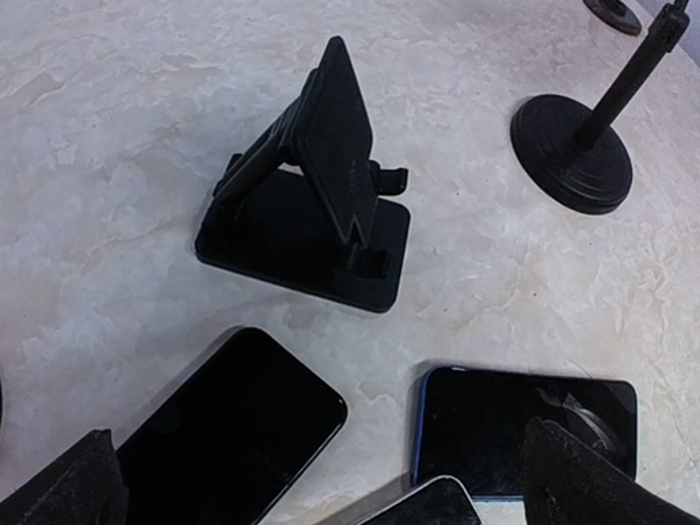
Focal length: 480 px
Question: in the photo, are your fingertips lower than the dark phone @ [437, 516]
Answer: no

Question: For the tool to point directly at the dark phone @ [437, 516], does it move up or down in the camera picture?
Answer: down

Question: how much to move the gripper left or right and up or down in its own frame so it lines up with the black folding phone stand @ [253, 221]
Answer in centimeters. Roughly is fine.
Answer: 4 to the left, then 3 down

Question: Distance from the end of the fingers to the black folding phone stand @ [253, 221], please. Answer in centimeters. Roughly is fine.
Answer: 19

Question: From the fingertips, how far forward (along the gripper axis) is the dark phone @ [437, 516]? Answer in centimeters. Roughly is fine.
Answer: 5

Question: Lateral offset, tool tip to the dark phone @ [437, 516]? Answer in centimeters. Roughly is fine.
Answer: 6 to the right

